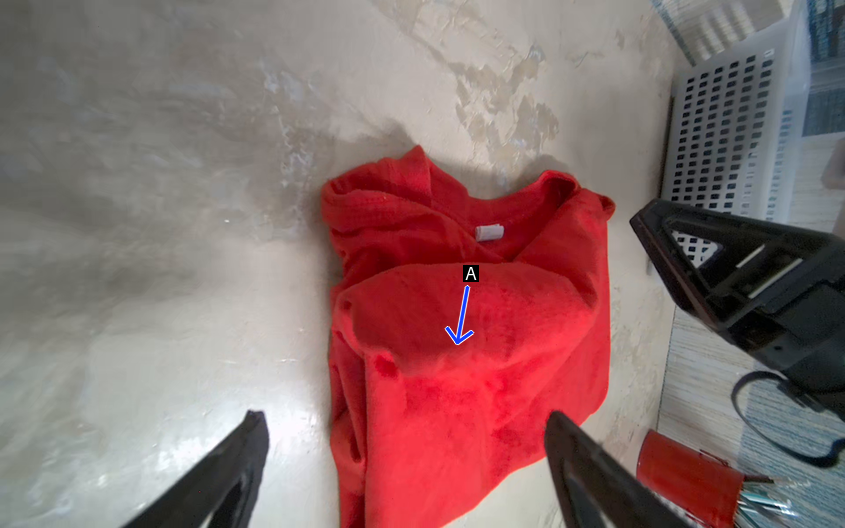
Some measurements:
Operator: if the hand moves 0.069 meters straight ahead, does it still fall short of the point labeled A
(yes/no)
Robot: no
